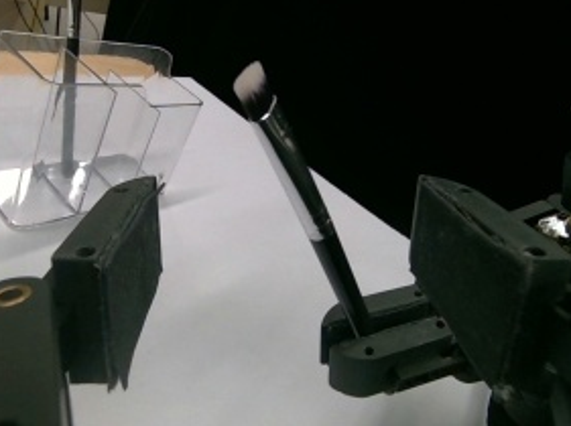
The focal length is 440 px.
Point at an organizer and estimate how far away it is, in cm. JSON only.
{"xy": [92, 112], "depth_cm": 24.8}
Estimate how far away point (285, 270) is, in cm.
34.4
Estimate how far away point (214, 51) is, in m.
1.264
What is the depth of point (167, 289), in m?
0.277
